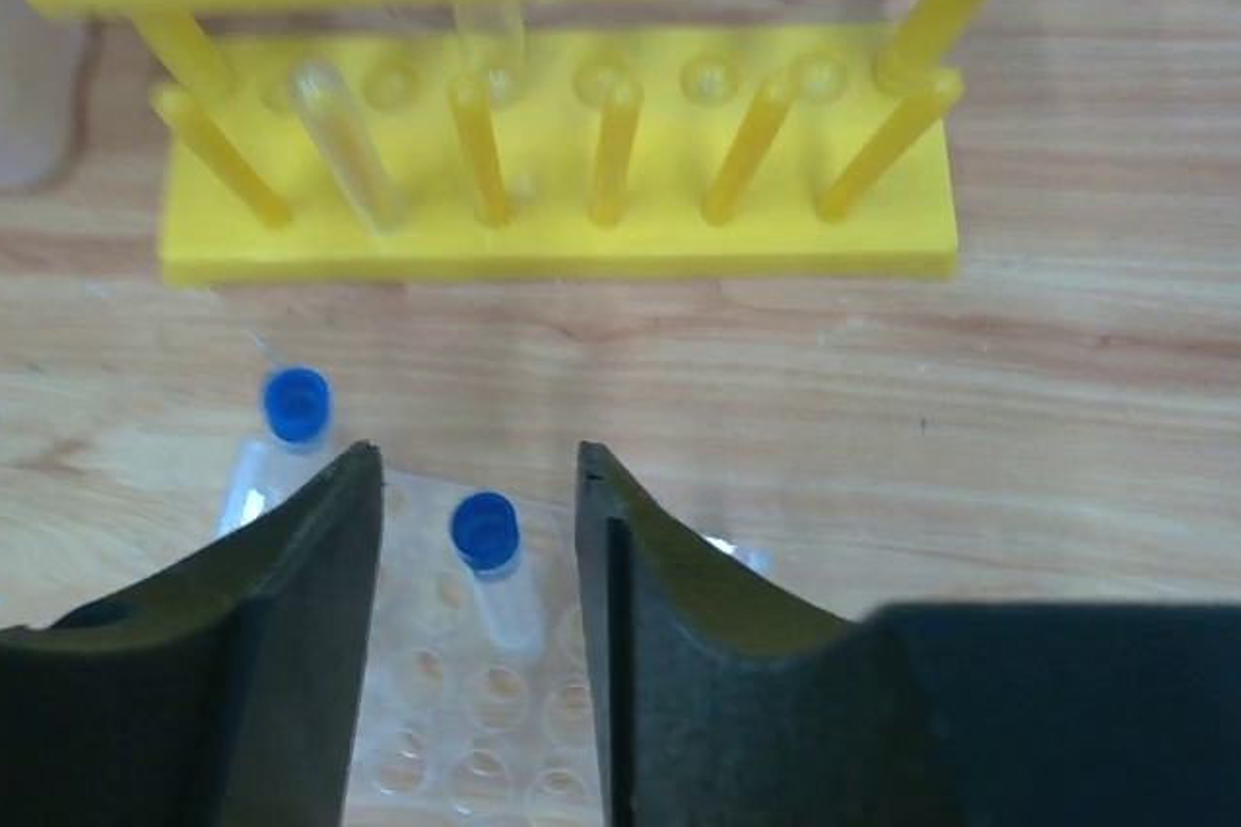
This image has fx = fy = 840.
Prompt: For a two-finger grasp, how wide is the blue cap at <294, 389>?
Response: 0.013 m

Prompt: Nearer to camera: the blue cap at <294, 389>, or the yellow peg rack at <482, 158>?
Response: the blue cap

